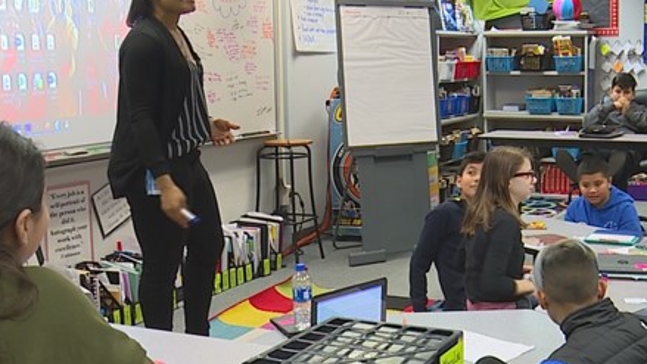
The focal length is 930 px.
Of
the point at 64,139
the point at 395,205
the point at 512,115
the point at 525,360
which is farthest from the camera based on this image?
the point at 512,115

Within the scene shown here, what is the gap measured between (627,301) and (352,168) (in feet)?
12.5

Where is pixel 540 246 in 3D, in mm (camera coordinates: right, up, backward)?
(792, -238, -3343)

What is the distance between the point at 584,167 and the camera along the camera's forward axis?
4.04 m

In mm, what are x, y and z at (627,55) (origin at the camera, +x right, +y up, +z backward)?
(2758, 1156, -8237)

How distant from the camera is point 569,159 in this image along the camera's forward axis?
6468 millimetres

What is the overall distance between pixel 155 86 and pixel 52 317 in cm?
165

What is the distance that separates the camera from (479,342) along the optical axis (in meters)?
2.31

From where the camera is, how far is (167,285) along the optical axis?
2.90m

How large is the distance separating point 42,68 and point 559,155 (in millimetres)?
3646

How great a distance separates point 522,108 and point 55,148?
530cm

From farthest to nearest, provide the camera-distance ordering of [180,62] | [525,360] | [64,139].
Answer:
[64,139] → [180,62] → [525,360]

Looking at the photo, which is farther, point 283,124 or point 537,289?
point 283,124

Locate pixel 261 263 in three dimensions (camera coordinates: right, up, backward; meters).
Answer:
(-0.36, -0.48, -5.58)

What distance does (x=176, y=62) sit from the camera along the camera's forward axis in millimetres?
2875

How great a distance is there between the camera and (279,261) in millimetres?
5743

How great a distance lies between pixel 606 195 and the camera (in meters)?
3.99

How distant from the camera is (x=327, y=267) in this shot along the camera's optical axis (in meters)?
5.77

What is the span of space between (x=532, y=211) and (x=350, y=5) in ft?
6.96

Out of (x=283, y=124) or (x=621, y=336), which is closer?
(x=621, y=336)

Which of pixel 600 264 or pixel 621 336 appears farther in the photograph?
pixel 600 264

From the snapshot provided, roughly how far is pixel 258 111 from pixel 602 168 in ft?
8.18

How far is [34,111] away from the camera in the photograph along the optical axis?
421 centimetres
